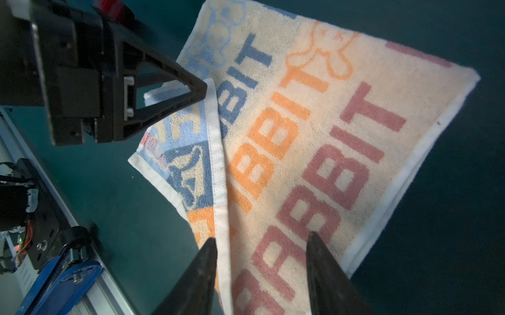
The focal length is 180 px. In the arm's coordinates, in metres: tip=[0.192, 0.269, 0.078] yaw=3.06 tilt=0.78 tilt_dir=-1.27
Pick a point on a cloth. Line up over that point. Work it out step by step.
Cloth: pixel (337, 105)
Where the gripper would land: (278, 224)
Offset right in the picture ≈ 0.058 m
Offset up in the picture ≈ 0.094 m
Picture right, in the arm's axes = (cos(yaw), sin(yaw)) = (cos(3.06), sin(3.06)) = (-0.997, 0.082)
Picture up, in the arm's axes = (-sin(yaw), cos(yaw)) = (-0.082, -0.997)
Move = offset right * picture right + offset up * picture up = 0.058 * (-0.997, 0.082) + 0.094 * (-0.082, -0.997) = (-0.066, -0.089) m
Target = tip + move = (0.192, 0.269) + (-0.066, -0.089) = (0.126, 0.180) m
Distance to move = sqrt((-0.066)^2 + (-0.089)^2) = 0.111 m
Already lined up (within 0.02 m)? 0.111 >= 0.02, so no
